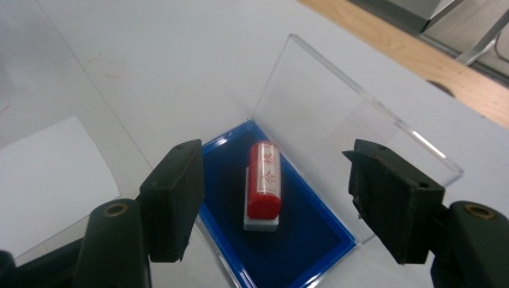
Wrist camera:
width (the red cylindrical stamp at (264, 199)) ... 1.8 cm
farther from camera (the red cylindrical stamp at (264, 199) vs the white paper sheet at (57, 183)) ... the white paper sheet
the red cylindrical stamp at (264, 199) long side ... 4.9 cm
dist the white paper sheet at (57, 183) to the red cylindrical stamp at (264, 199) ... 18.4 cm
